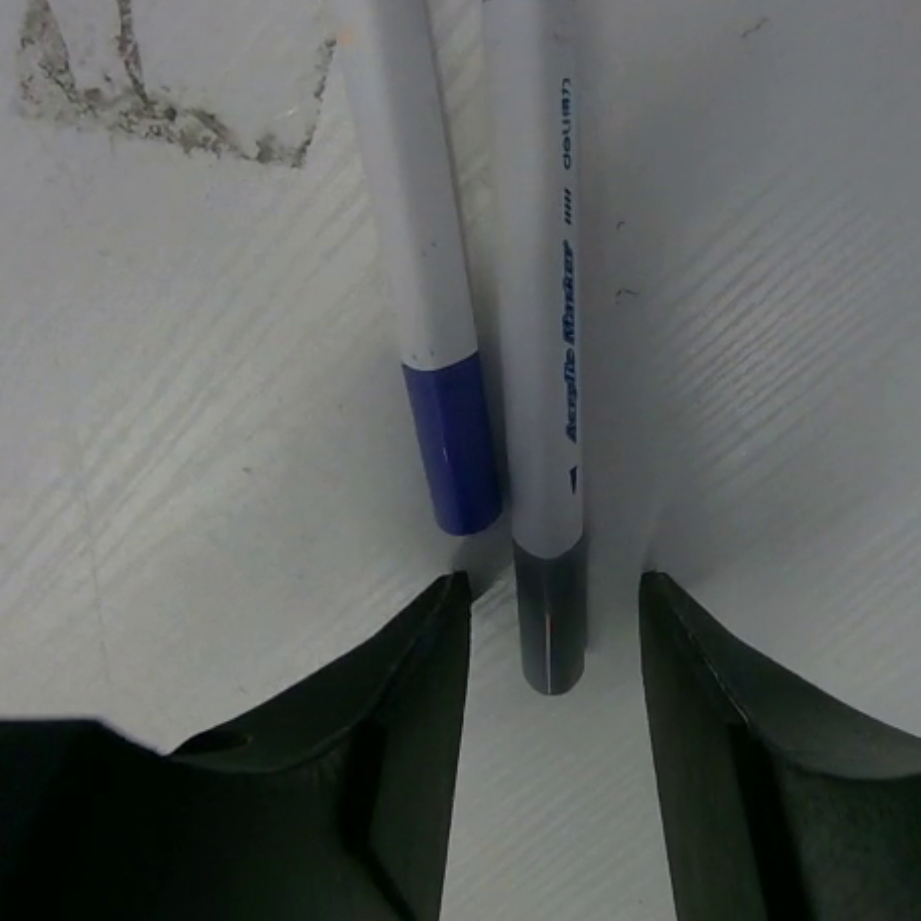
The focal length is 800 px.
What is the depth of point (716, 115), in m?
0.124
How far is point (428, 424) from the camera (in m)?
0.132
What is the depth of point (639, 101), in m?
0.123
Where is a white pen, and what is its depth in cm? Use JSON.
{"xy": [529, 7], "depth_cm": 10.9}
